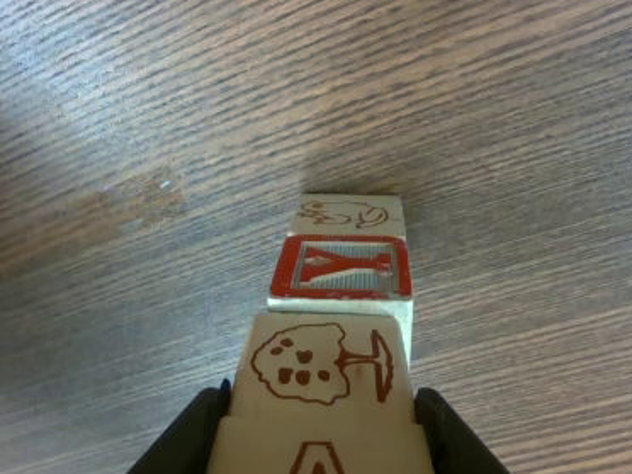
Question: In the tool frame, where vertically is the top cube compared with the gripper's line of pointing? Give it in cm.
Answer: 0.8 up

